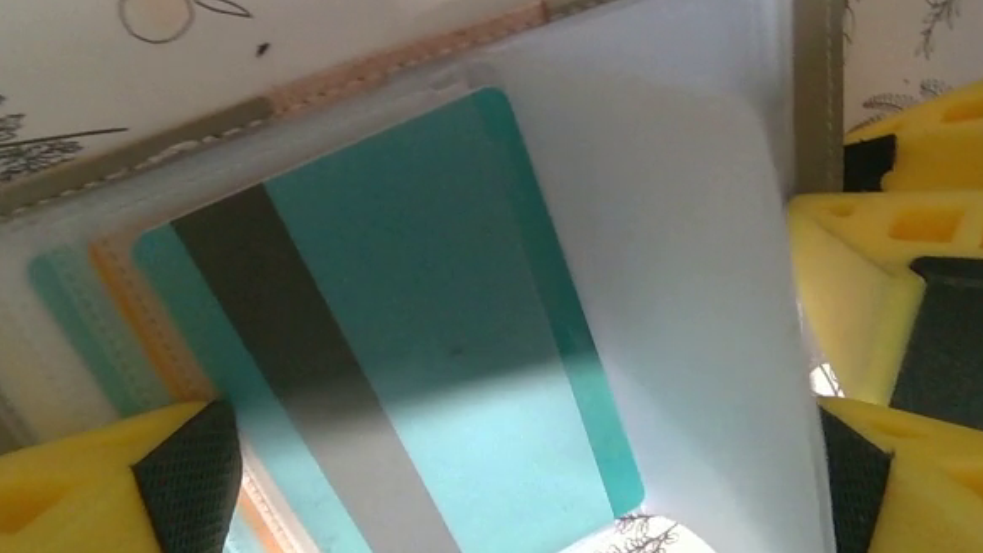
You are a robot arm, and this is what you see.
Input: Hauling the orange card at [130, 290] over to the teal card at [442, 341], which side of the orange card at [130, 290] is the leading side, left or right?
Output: Right
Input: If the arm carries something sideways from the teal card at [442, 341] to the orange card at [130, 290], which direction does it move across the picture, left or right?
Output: Left
